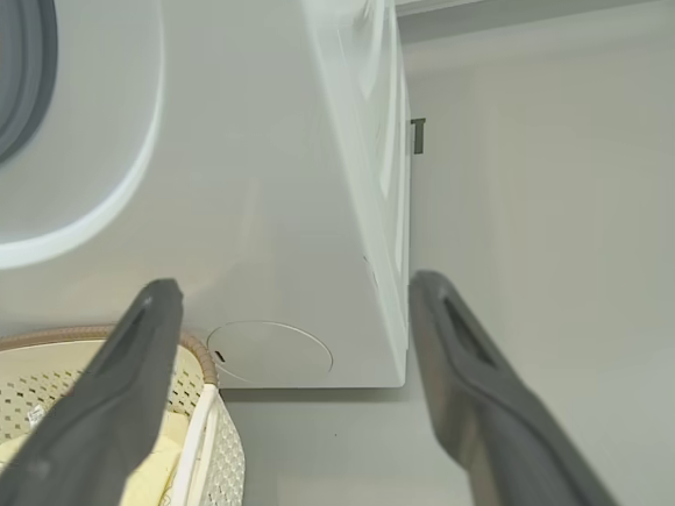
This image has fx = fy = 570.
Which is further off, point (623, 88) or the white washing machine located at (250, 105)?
Point (623, 88).
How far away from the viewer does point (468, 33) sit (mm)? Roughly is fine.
~1015 mm.
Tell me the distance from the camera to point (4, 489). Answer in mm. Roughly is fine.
~66 mm.
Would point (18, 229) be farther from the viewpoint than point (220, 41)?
Yes.
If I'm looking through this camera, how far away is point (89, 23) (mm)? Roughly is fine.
~311 mm.
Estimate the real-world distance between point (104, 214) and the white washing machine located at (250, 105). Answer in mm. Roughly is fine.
~154 mm.
